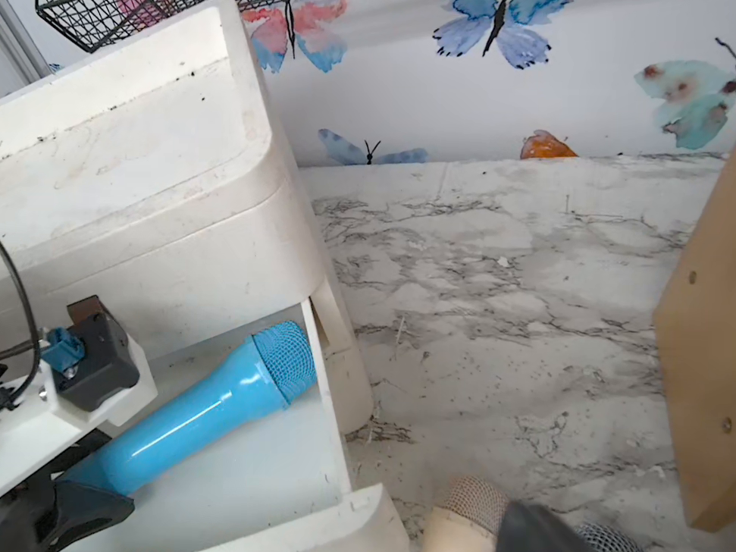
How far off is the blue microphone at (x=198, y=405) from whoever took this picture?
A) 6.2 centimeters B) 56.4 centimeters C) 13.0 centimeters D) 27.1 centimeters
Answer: D
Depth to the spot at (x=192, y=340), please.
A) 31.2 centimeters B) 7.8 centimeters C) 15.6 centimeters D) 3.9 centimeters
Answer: A
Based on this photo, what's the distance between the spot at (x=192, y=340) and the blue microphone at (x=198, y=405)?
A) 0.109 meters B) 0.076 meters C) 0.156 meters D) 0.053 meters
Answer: D
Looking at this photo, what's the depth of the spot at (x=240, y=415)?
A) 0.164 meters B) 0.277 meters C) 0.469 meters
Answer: B
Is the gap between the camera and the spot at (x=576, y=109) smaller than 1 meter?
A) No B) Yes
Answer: B
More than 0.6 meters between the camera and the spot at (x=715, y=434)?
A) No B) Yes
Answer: A
